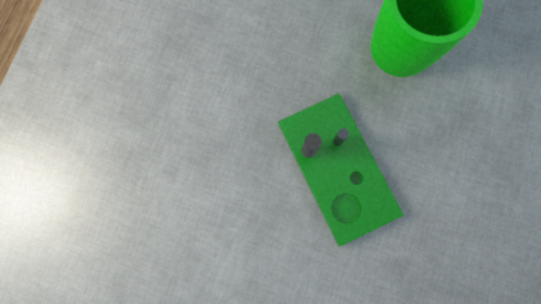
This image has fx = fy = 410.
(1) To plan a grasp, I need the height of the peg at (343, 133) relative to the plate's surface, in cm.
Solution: around 3 centimetres
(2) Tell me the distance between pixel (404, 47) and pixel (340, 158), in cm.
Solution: around 10 centimetres
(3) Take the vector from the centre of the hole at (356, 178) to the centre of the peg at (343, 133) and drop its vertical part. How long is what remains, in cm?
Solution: around 3 centimetres
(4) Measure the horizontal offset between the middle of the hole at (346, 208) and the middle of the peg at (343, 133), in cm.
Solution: around 5 centimetres
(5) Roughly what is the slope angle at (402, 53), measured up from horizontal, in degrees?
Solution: around 88°
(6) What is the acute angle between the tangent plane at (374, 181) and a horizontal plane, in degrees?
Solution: around 0°
